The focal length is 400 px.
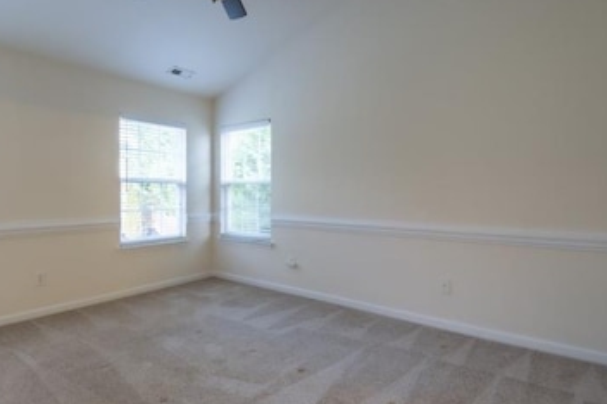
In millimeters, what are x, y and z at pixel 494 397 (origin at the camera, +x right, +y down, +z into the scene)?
(1091, 1154, 2503)

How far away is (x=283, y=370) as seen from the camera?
2.69 m

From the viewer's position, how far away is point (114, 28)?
3.34 m

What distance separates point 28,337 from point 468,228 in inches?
147

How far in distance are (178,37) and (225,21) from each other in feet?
1.58

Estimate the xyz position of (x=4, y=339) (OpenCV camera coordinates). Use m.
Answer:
(-2.45, 1.12, 2.94)

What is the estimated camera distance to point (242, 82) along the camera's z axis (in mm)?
4858

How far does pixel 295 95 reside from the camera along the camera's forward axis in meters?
4.40

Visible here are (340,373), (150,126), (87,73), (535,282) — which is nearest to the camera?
(340,373)

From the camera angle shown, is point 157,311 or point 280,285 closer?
point 157,311

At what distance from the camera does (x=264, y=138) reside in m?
4.78

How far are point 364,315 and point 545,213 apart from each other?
5.65ft

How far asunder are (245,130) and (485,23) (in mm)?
2774

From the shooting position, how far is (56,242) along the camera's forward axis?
11.9ft

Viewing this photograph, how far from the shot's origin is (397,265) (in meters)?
3.83

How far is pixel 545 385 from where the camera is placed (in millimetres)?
2684

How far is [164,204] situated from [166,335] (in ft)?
6.41

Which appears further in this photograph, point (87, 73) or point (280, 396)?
point (87, 73)

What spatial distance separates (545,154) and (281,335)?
2445mm

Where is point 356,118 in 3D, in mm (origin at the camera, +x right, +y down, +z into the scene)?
(477, -829, 4008)

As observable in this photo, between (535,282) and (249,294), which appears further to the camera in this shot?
(249,294)

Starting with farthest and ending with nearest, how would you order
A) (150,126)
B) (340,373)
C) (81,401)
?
(150,126)
(340,373)
(81,401)

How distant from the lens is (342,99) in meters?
4.08
